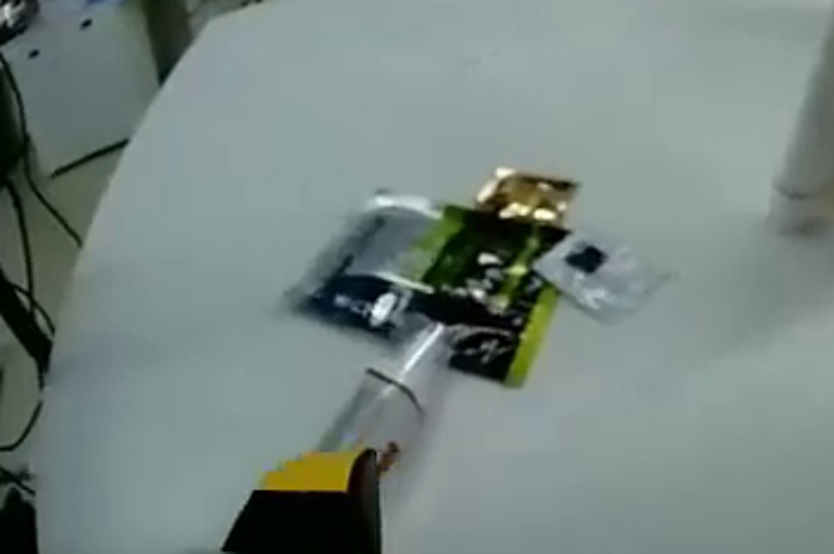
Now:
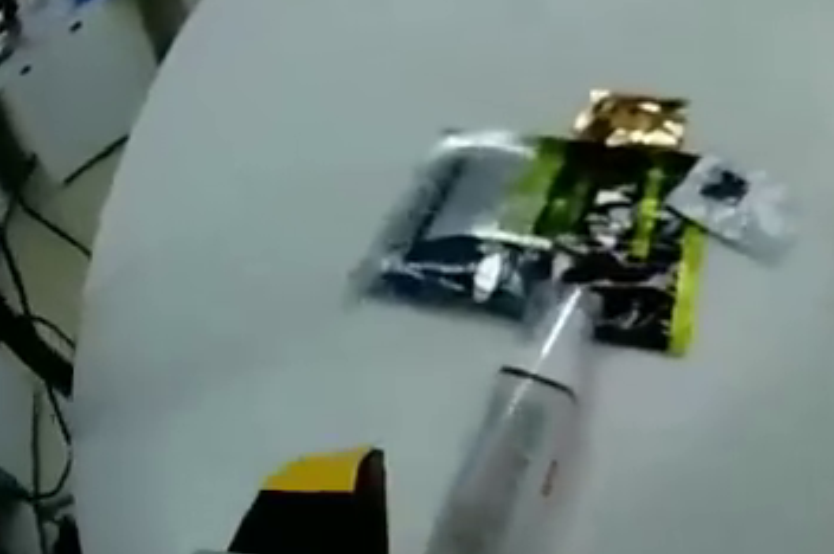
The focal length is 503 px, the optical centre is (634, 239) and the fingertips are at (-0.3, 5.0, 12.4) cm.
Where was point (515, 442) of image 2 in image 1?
[365, 426]
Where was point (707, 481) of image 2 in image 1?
[517, 488]
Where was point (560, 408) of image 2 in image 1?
[405, 414]
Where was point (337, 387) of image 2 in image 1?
[260, 377]
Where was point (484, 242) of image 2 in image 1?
[384, 283]
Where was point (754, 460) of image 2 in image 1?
[560, 478]
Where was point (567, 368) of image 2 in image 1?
[421, 385]
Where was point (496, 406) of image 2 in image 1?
[356, 406]
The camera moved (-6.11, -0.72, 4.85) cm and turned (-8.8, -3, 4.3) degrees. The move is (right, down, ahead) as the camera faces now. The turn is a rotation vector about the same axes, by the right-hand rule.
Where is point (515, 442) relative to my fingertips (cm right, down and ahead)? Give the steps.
Match in image 1: (365, 426)
Lens distortion: too large to triangulate
Depth ~ 14.6 cm
Right of the camera ~ -3.8 cm
Down from the camera ~ 6.4 cm
From the fingertips = (right, down, depth) - fingertips = (-3.8, 6.4, 14.6) - (-0.3, 5.0, 12.4) = (-3.5, 1.4, 2.2) cm
Between the fingers? no
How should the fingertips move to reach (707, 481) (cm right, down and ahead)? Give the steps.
Match in image 1: (517, 488)
Lens distortion: too large to triangulate
Depth ~ 16.8 cm
Right of the camera ~ 2.7 cm
Down from the camera ~ 8.9 cm
From the fingertips = (right, down, depth) - fingertips = (2.7, 8.9, 16.8) - (-0.3, 5.0, 12.4) = (3.0, 3.9, 4.4) cm
Between the fingers? no
